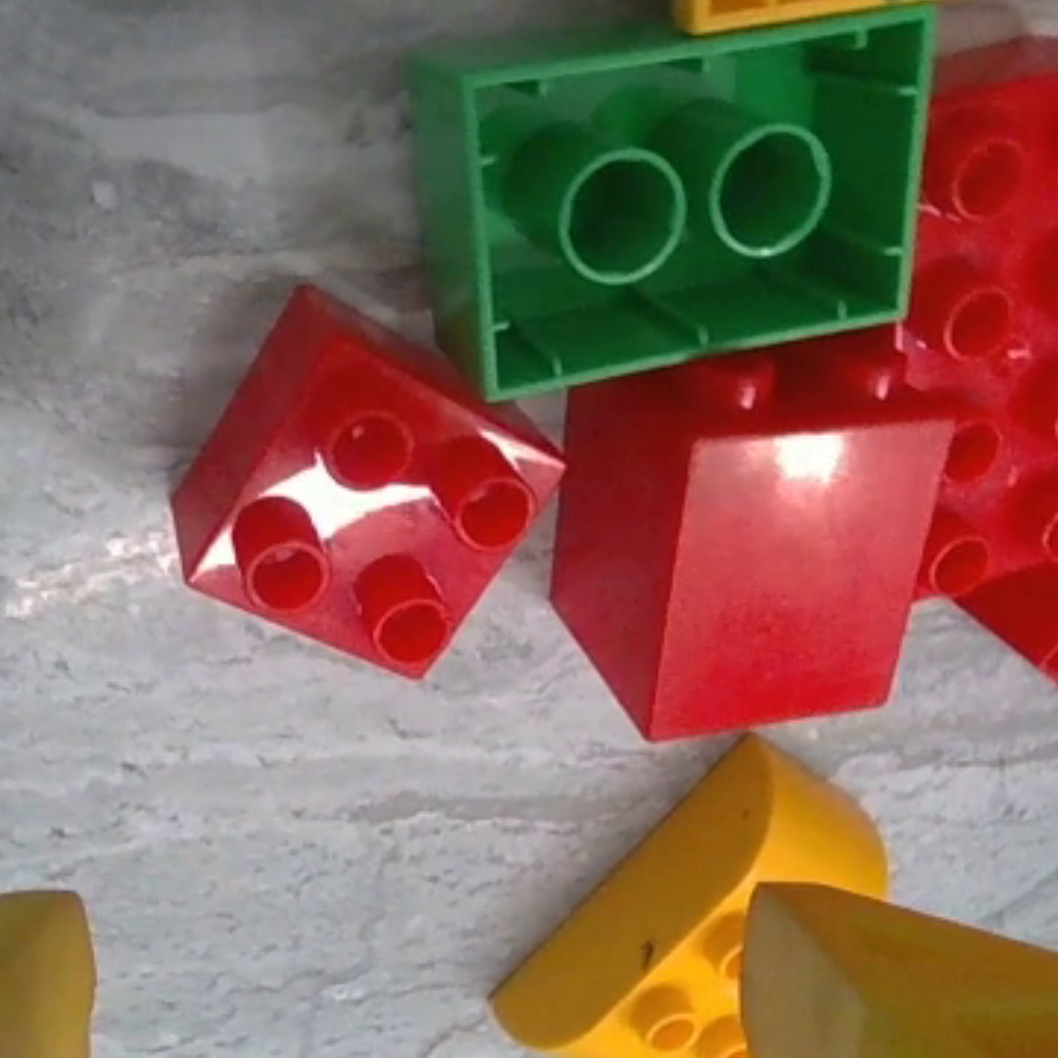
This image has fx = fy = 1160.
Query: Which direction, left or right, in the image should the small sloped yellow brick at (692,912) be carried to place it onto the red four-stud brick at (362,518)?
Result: Left.
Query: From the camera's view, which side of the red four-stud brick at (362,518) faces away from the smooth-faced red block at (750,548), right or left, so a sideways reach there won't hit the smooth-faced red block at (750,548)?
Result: Left.
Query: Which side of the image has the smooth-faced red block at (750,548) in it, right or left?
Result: Right.
